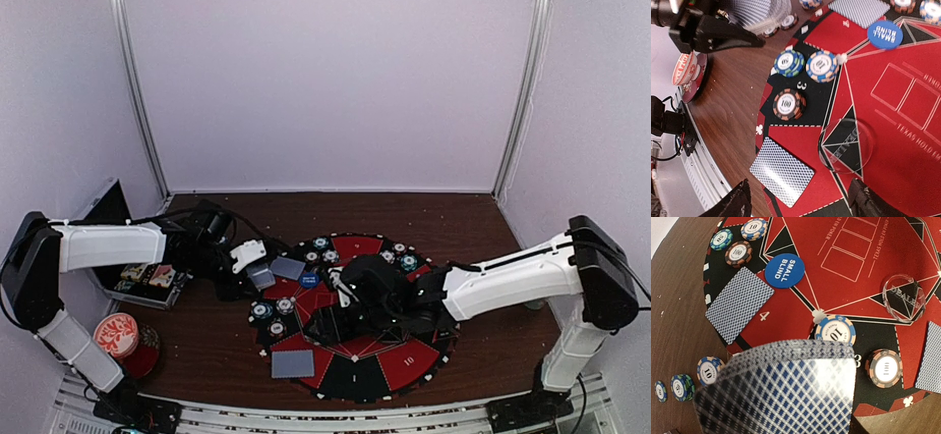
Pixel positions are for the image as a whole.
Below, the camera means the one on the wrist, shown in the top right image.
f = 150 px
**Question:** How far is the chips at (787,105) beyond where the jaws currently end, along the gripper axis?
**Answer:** 11.5 cm

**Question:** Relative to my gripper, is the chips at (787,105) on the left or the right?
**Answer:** left

